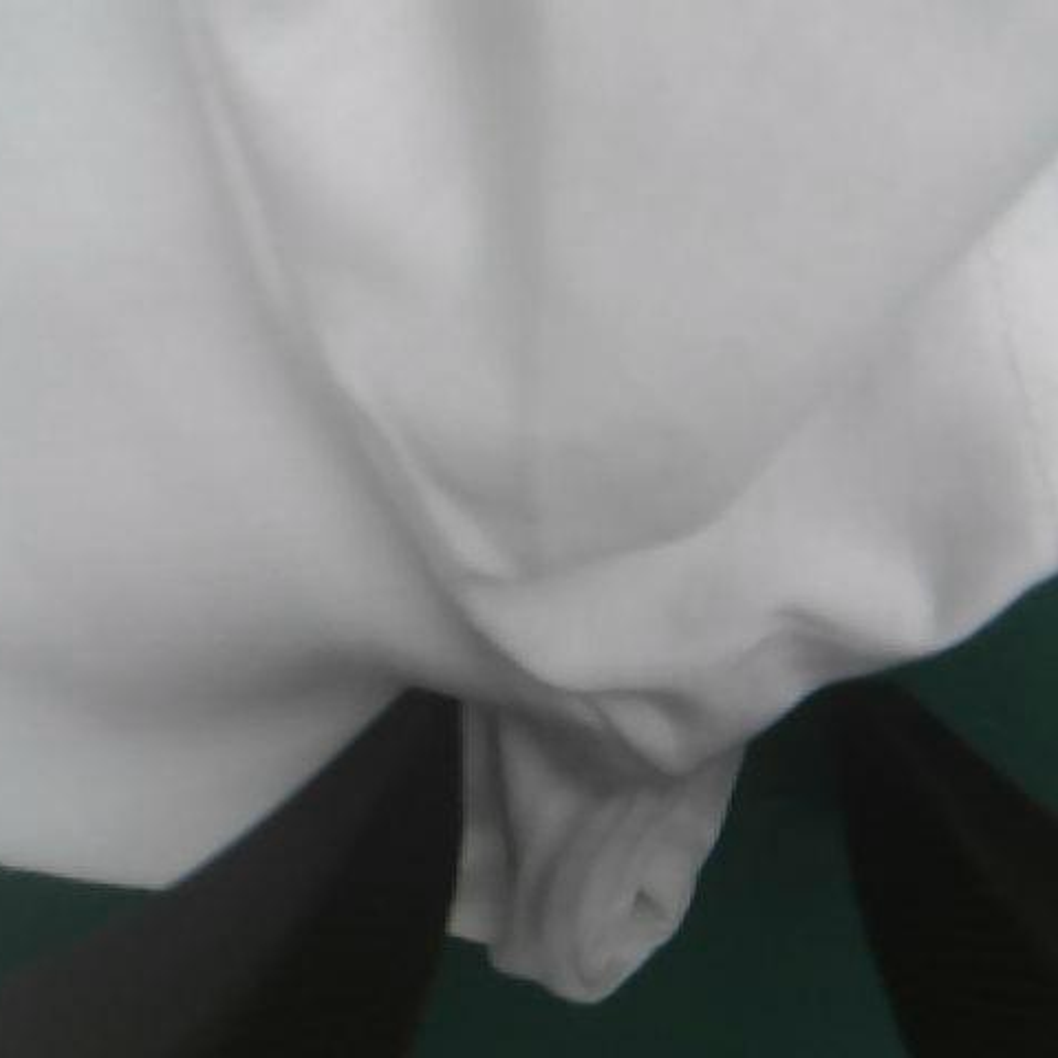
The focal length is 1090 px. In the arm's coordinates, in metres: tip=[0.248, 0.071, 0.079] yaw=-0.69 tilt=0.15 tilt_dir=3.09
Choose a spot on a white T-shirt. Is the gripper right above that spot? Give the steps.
White T-shirt: pixel (616, 373)
Going straight down, the gripper lands at: (646, 764)
Error right in the picture ≈ -0.001 m
Error up in the picture ≈ 0.053 m
Picture right, in the arm's axes = (cos(yaw), sin(yaw)) = (cos(-0.69), sin(-0.69)) = (0.771, -0.637)
Picture up, in the arm's axes = (-sin(yaw), cos(yaw)) = (0.637, 0.771)
Move = error right × picture right + error up × picture up = -0.001 × (0.771, -0.637) + 0.053 × (0.637, 0.771) = (0.033, 0.041) m
Goal = tip + move = (0.248, 0.071) + (0.033, 0.041) = (0.281, 0.112) m
Distance to move = √(0.033² + 0.041²) = 0.053 m
Lined up (within 0.02 m)? 0.053 ≥ 0.02, so no
